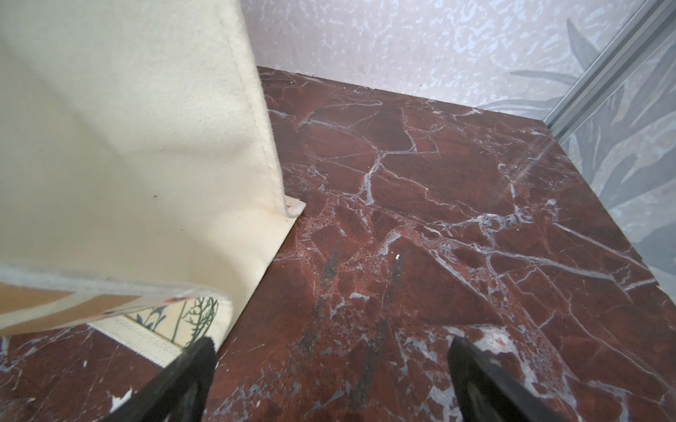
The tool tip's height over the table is 69 millimetres.
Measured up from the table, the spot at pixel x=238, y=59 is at 131 millimetres.
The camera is 174 millimetres above the table.
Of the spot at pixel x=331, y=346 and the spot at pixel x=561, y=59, the spot at pixel x=331, y=346 is lower.
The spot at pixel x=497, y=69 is 42 millimetres above the table.
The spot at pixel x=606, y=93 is 52 millimetres above the table.
